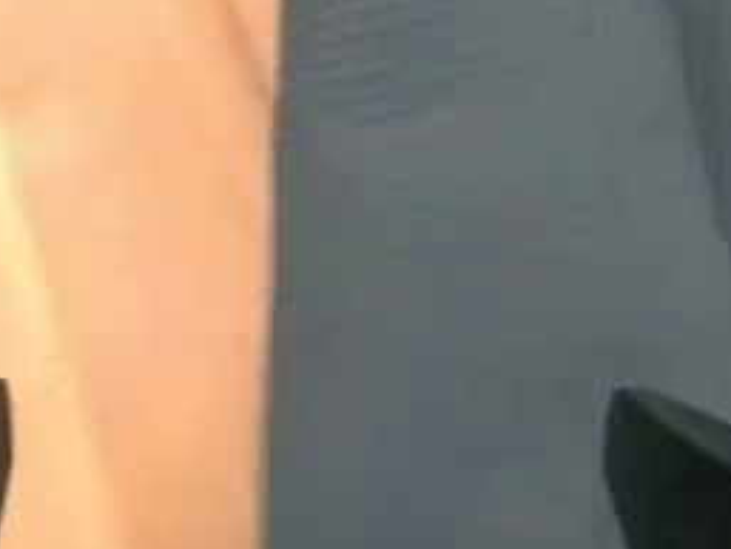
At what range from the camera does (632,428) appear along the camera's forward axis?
0.347 ft

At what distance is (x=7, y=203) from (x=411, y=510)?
128mm

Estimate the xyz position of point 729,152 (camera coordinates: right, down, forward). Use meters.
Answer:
(0.062, -0.021, 0.170)

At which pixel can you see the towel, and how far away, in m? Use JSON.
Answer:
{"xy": [684, 169], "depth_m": 0.164}

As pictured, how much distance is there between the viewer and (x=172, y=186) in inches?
8.18

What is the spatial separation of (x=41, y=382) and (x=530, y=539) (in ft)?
0.377

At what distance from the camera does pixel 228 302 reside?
0.644ft

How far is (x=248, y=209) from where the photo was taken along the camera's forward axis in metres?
0.200

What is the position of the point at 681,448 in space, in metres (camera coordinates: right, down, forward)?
(0.030, 0.017, 0.096)

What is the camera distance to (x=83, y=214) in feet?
0.703

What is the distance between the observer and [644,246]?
0.530ft

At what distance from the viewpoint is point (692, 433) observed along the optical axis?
0.316 ft

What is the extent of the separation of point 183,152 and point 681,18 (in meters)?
0.106

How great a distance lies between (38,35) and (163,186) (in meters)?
0.063

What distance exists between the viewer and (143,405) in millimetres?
197
